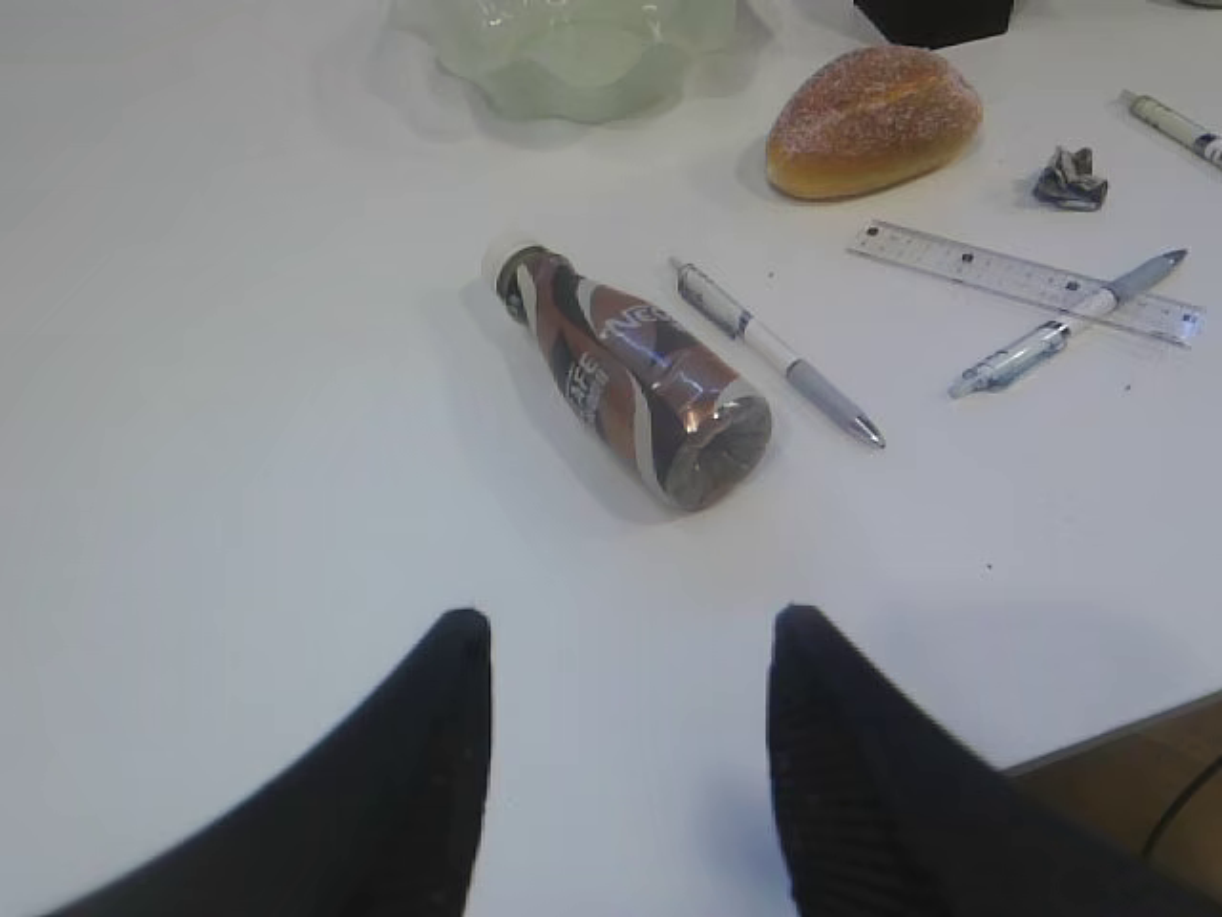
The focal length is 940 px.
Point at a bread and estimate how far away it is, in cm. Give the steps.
Location: (884, 115)
Edge pixels: (768, 152), (969, 85)
Span in the image = √((969 - 768)² + (152 - 85)²) = 212 px
Actual span ≈ 10.5 cm
Depth = focal length × actual span / span in the image = 940 × 10.5 / 212 = 46.6 cm
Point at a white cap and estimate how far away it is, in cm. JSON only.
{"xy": [506, 243], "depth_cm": 45.2}
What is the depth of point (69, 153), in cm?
58.4
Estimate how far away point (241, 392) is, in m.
0.452
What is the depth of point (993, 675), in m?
0.342
